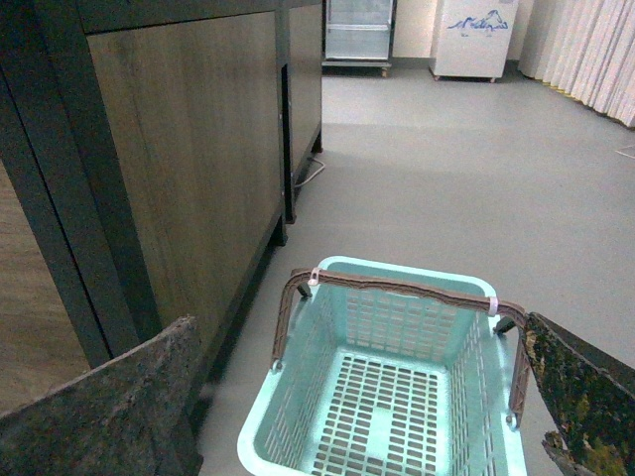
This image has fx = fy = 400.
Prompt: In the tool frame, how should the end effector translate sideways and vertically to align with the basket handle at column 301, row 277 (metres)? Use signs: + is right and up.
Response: -0.027, -0.198

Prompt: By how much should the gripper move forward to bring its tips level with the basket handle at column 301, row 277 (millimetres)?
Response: 304

